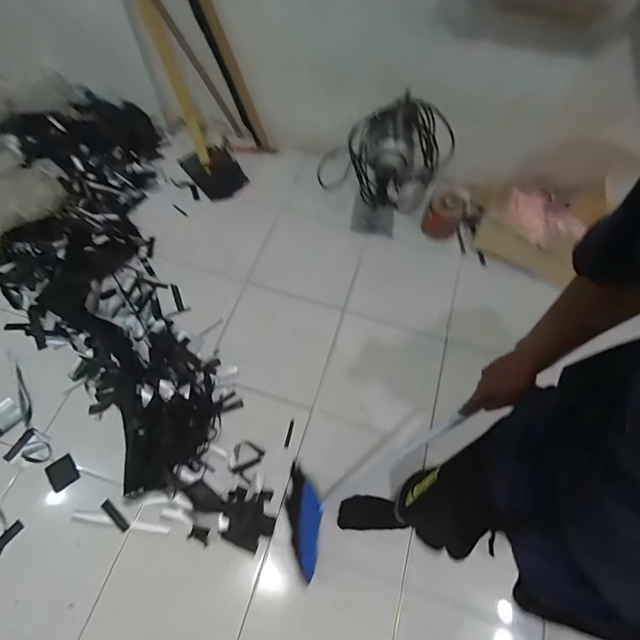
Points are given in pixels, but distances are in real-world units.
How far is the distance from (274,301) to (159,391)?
1.728 feet

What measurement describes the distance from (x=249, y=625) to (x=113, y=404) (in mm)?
785

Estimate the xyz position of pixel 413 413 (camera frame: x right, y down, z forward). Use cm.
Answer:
(31.3, 31.3, 125.8)

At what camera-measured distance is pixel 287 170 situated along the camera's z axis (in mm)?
1643

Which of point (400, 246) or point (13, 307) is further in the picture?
point (400, 246)

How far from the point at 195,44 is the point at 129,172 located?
0.610 m

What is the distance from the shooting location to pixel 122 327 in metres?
1.402

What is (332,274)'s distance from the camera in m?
2.038

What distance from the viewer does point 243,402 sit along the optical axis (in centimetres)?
129.5

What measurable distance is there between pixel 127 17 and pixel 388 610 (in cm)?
228.0

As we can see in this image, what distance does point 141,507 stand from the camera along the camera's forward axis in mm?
1112

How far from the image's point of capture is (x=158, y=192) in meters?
1.705

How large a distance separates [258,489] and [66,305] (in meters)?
0.999

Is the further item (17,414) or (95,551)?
(17,414)

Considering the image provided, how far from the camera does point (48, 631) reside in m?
1.013

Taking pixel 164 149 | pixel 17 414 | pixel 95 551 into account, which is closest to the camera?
pixel 95 551

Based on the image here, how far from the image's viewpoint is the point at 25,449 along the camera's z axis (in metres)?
1.210

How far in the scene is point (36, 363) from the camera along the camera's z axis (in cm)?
133.1

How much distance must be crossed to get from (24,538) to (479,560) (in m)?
1.321

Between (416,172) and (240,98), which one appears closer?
(416,172)

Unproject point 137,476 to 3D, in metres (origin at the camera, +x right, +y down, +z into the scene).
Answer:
(-0.558, 0.478, 1.142)

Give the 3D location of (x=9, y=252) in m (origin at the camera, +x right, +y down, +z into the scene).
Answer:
(-1.266, -0.276, 1.526)

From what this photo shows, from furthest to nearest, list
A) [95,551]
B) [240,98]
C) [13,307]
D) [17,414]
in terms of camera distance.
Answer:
[240,98]
[13,307]
[17,414]
[95,551]
